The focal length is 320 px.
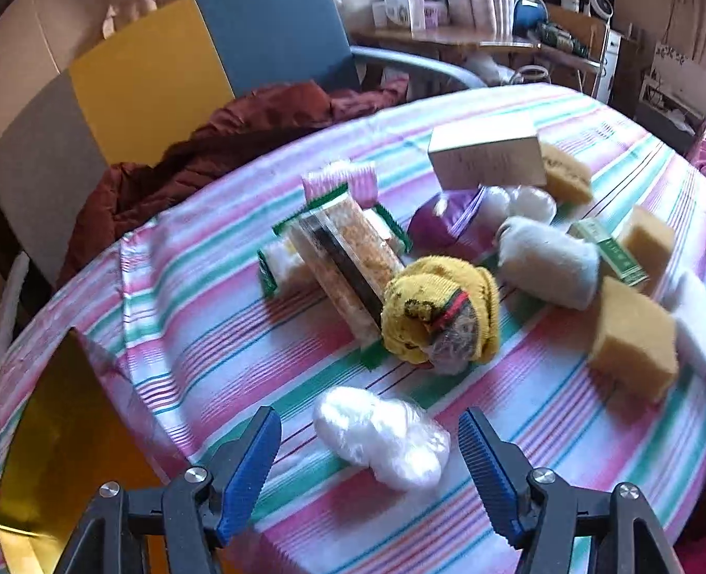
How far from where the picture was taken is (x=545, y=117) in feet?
1.27

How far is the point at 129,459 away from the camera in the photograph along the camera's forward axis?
166 mm

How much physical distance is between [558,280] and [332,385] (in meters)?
0.15

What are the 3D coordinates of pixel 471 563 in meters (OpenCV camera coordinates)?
(0.058, 0.135, 0.105)

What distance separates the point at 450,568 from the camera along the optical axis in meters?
0.11

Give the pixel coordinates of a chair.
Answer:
(272, 30)

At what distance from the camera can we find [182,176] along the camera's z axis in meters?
0.40

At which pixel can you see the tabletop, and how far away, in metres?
(557, 430), 0.141 metres

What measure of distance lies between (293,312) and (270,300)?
0.078 ft

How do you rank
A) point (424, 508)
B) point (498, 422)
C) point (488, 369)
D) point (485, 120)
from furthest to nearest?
point (485, 120)
point (488, 369)
point (498, 422)
point (424, 508)

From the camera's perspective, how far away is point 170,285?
25.9 centimetres

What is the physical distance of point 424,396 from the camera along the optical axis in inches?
6.65

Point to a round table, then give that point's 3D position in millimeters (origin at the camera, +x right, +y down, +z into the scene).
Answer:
(557, 119), at (319, -283, 384)

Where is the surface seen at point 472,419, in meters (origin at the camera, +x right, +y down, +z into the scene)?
(0.041, 0.045, 0.097)

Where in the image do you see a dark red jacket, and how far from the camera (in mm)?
(251, 134), 418 mm

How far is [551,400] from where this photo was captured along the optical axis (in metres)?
0.15

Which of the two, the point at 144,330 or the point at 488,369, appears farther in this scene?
the point at 144,330

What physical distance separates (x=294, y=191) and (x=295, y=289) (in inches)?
5.25

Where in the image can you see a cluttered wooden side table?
[454, 41]

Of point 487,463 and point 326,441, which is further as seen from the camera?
point 326,441

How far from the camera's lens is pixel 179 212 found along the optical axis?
329mm

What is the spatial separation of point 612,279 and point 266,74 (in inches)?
34.89
